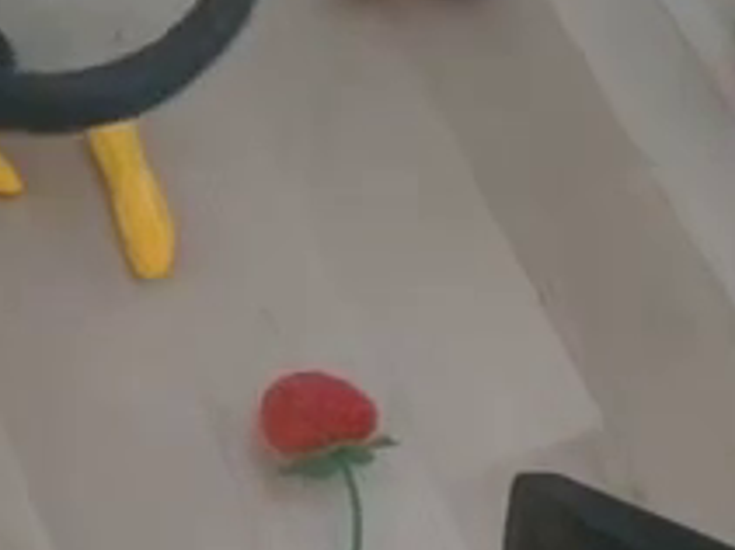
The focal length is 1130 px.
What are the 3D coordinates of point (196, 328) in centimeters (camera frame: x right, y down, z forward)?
(-4.4, 1.4, 28.7)

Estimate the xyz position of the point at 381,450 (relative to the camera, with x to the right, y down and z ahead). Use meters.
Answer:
(0.002, 0.044, 0.285)

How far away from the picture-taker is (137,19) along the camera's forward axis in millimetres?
323

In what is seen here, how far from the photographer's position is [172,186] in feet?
0.99

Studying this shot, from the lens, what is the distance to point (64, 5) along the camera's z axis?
1.048 ft

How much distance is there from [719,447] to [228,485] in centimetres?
12.4

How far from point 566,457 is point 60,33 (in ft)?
0.58

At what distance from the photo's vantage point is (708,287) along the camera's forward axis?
0.33 meters

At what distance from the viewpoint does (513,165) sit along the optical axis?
330 millimetres

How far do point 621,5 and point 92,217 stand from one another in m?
0.17

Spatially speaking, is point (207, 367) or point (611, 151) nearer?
point (207, 367)

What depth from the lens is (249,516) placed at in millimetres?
270

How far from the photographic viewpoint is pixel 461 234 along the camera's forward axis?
31.7 centimetres

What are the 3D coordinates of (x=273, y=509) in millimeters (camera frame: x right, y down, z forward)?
(-23, 57, 272)

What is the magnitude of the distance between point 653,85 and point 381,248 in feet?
0.32

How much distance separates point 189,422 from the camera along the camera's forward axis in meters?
0.28

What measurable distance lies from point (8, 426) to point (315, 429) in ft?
0.24

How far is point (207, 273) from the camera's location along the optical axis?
0.966 ft
